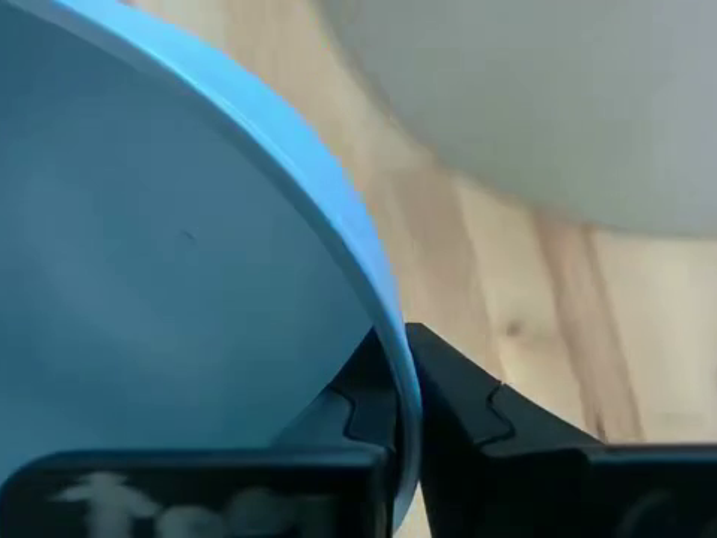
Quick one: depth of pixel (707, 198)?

8.5 inches

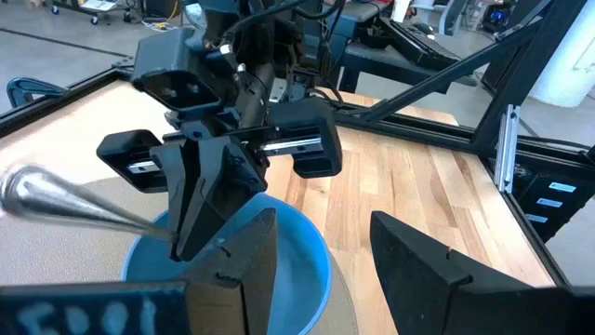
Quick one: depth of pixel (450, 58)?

29.6 inches

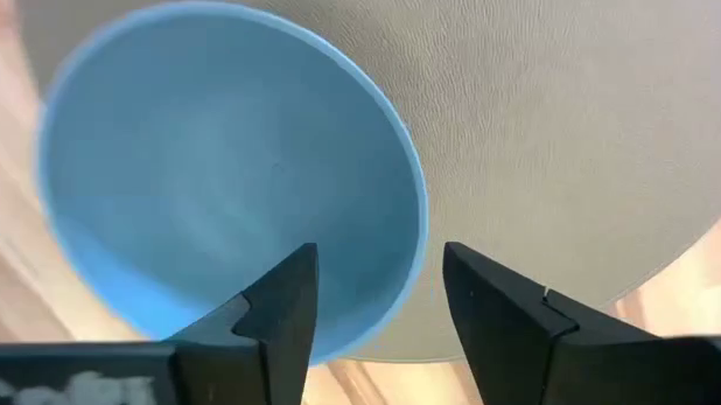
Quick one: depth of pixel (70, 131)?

5.5 inches

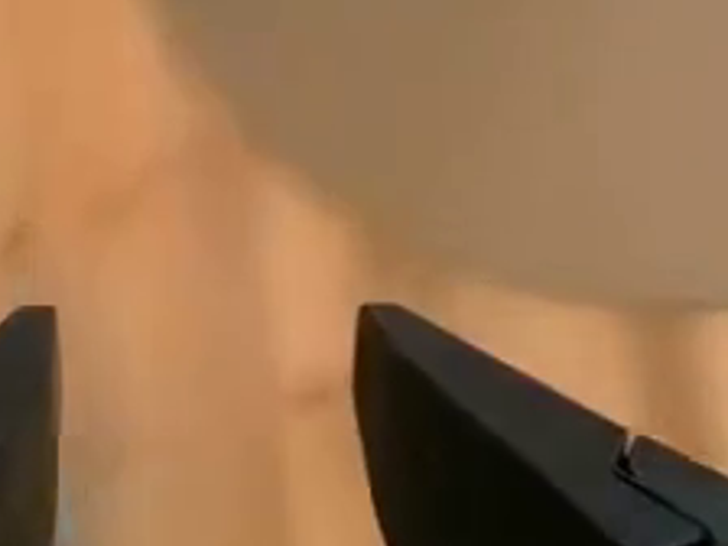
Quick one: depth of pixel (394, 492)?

4.0 inches

